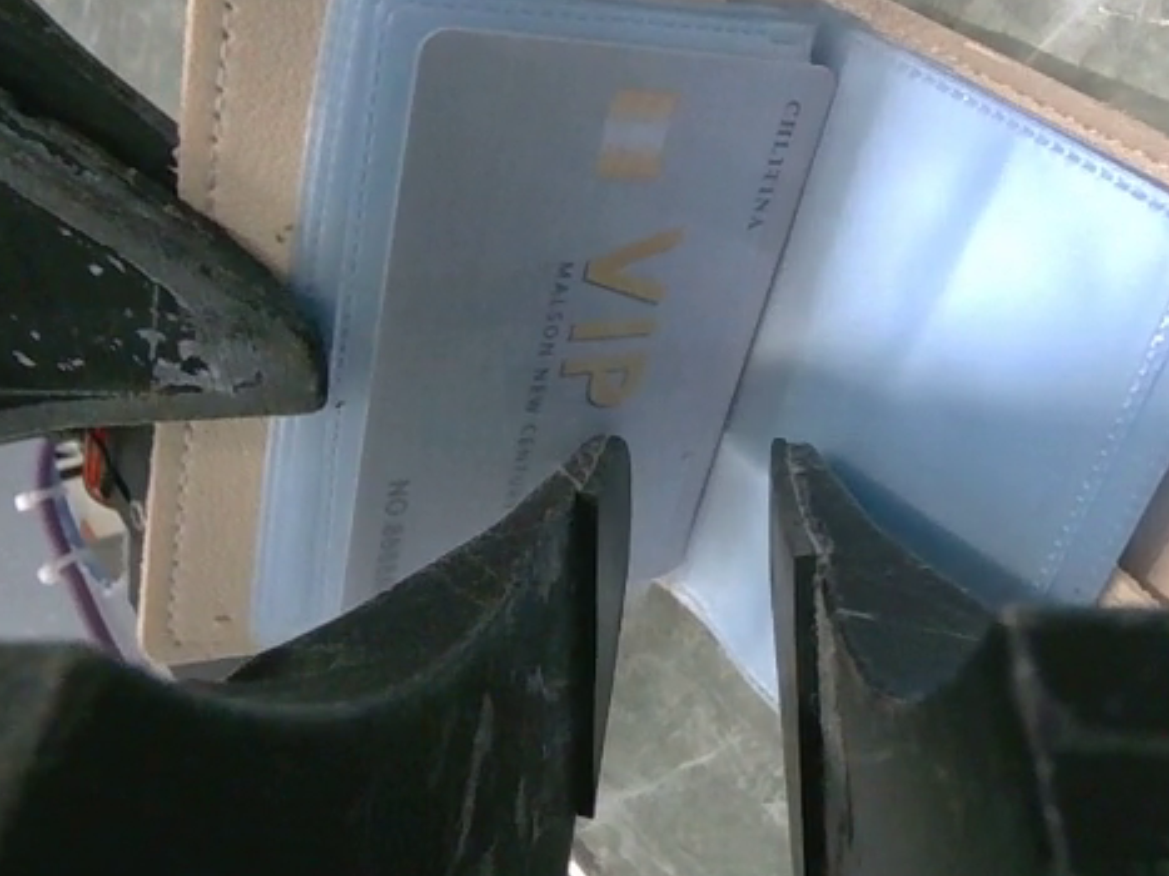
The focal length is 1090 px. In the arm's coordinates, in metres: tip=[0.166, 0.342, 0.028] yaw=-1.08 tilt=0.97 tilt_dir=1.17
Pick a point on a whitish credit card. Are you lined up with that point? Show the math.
Whitish credit card: pixel (607, 161)
Where the gripper would land if lowered vertically: (756, 451)
Offset right in the image ~ 0.003 m
Offset up in the image ~ 0.042 m
Image right, in the arm's axes = (cos(yaw), sin(yaw)) = (cos(-1.08), sin(-1.08)) = (0.471, -0.882)
Image up, in the arm's axes = (-sin(yaw), cos(yaw)) = (0.882, 0.471)
Move = offset right * image right + offset up * image up = 0.003 * (0.471, -0.882) + 0.042 * (0.882, 0.471) = (0.038, 0.017) m
Target = tip + move = (0.166, 0.342) + (0.038, 0.017) = (0.204, 0.359) m
Length of the move = sqrt(0.038**2 + 0.017**2) = 0.042 m
Lined up (within 0.02 m)? 0.042 >= 0.02, so no
